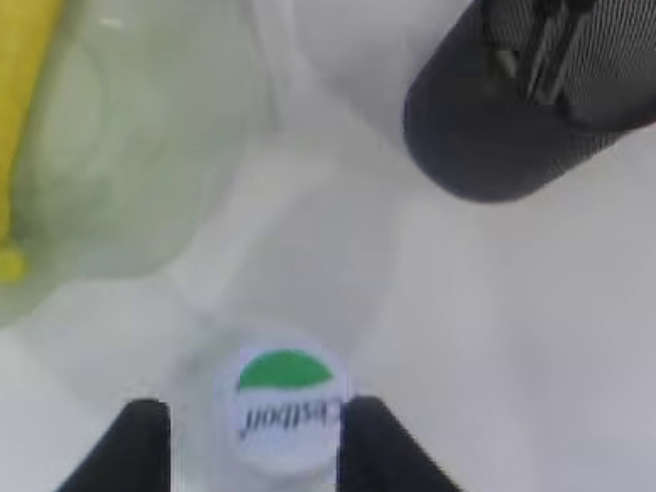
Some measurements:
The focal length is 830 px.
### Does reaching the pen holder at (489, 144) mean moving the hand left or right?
Right.

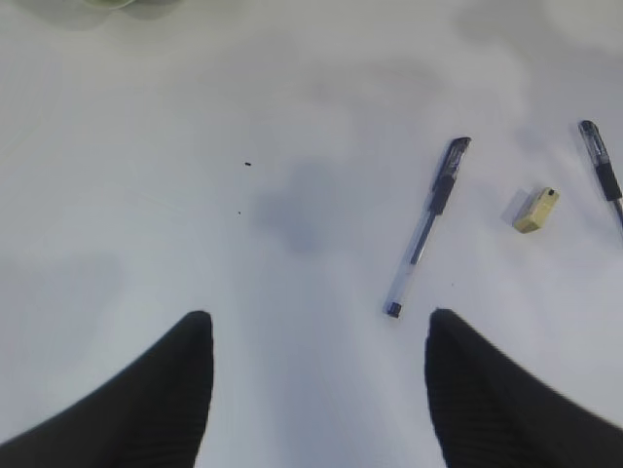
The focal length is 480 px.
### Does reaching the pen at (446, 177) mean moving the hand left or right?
Right.

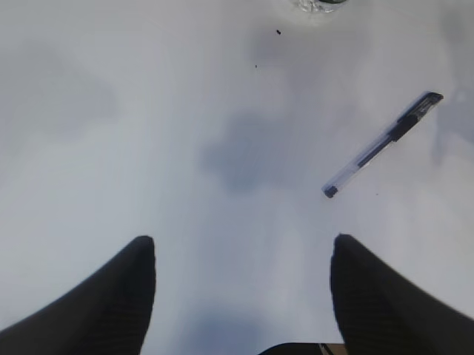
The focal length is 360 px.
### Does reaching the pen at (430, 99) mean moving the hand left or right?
Right.

